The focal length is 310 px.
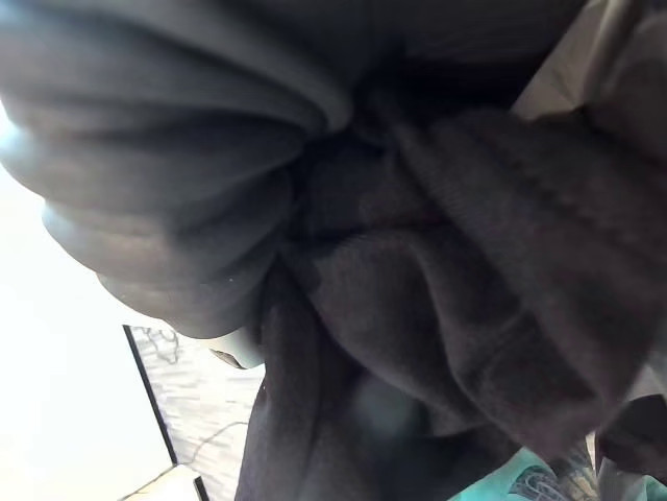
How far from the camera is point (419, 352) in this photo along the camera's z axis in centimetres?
6.6

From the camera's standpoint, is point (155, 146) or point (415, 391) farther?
point (415, 391)

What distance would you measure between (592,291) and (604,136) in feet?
0.100

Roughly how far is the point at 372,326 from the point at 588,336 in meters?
0.041

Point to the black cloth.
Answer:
(469,313)

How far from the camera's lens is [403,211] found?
0.065 meters

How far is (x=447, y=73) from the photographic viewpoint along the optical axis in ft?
0.211

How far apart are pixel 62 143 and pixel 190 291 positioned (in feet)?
0.105

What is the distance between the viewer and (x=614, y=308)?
0.197ft

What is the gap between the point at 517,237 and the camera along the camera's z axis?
0.062m

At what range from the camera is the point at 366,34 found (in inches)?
2.14

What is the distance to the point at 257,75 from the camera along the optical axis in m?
0.048

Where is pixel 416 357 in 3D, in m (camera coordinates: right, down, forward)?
(0.019, 0.020, 0.066)

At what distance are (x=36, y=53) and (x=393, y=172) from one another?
5.7cm

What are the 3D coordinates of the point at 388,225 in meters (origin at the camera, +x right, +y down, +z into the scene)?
(0.013, -0.008, 0.065)

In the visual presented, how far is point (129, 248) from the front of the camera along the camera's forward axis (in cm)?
5.9
